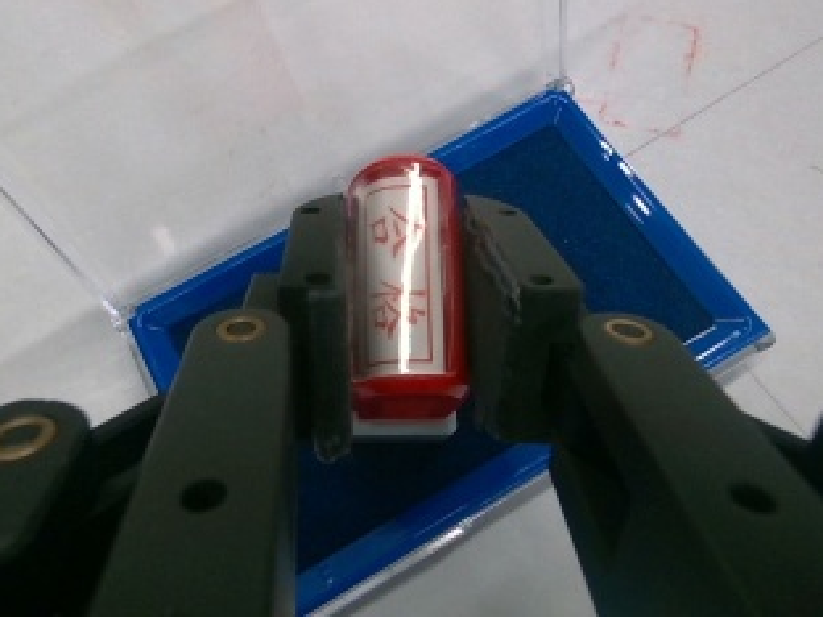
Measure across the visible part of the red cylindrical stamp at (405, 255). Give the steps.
Real span ≈ 5.0 cm
Endpoints: (401, 156), (412, 417)
Span in the image = √((412 - 401)² + (417 - 156)²) = 261 px
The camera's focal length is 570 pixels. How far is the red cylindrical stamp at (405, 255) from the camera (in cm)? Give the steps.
Depth = focal length × real span / span in the image = 570 × 5.0 / 261 = 10.9 cm
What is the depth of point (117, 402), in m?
0.153
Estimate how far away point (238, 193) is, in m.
0.173
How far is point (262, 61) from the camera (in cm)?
18.8
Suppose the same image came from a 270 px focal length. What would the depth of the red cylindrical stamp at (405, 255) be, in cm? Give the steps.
Depth = focal length × real span / span in the image = 270 × 5.0 / 261 = 5.2 cm
